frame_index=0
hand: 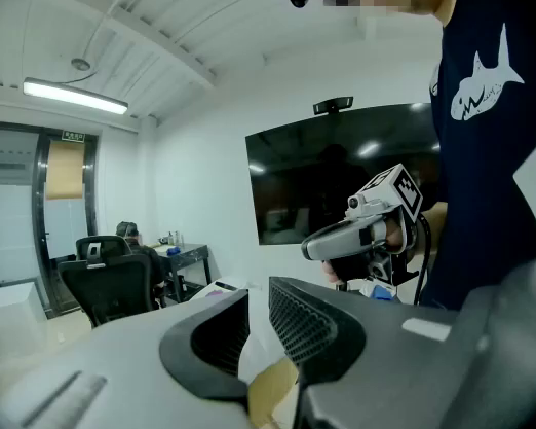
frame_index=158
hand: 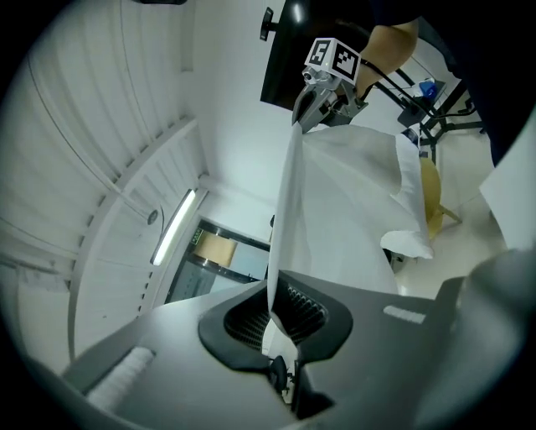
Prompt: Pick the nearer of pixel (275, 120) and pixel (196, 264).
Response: pixel (275, 120)

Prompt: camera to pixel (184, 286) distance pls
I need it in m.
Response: ~2.137 metres

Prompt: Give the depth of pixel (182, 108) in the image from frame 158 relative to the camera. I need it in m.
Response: ~1.249 metres

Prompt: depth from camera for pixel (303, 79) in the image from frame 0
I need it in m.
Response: ~1.134 metres

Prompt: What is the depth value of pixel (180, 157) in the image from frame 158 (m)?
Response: ~1.730 metres

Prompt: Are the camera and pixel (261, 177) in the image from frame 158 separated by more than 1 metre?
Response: yep

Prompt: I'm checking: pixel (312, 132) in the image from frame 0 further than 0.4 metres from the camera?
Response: yep

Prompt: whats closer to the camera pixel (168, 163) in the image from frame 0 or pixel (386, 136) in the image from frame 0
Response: pixel (386, 136) in the image from frame 0

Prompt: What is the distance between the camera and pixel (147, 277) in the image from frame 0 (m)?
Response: ~0.678 metres

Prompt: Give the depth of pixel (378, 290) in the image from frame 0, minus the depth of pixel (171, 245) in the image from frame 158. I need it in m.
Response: -1.274 metres

